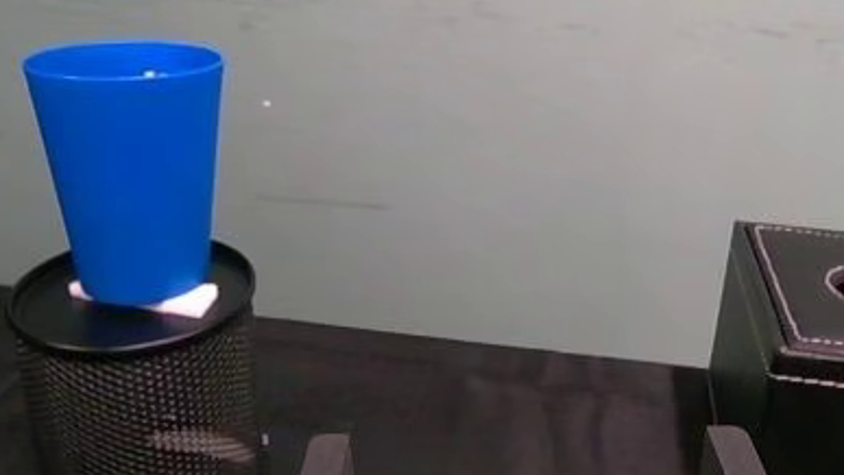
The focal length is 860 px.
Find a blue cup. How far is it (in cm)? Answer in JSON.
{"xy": [127, 107], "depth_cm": 25.9}
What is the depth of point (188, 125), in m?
0.27
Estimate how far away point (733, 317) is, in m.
0.39
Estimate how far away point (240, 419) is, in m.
0.31
